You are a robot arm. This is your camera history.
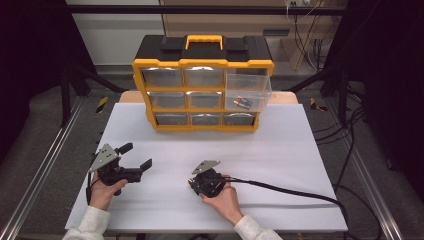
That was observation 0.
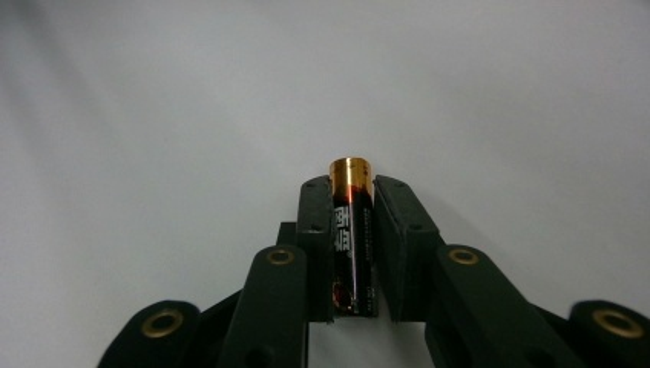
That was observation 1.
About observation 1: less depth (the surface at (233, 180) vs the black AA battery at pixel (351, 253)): the black AA battery at pixel (351, 253)
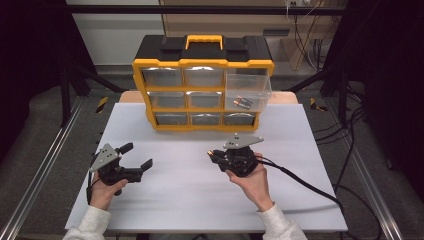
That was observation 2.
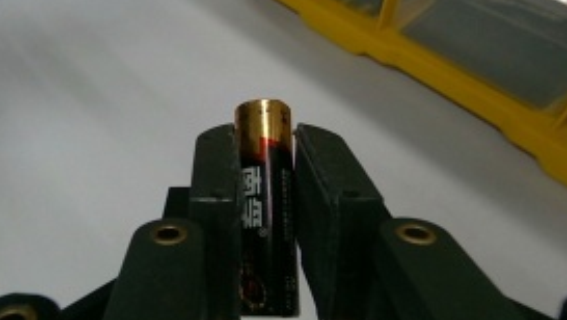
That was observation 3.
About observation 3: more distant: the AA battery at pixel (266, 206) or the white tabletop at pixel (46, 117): the white tabletop
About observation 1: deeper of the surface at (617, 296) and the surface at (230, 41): the surface at (230, 41)
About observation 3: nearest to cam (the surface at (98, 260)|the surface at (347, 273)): the surface at (347, 273)
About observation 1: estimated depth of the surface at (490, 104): 0.129 m
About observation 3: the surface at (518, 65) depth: 0.267 m
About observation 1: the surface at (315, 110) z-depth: 0.135 m
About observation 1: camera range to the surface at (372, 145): 0.126 m
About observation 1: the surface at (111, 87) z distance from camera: 0.151 m
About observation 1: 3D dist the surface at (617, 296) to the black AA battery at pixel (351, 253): 0.081 m
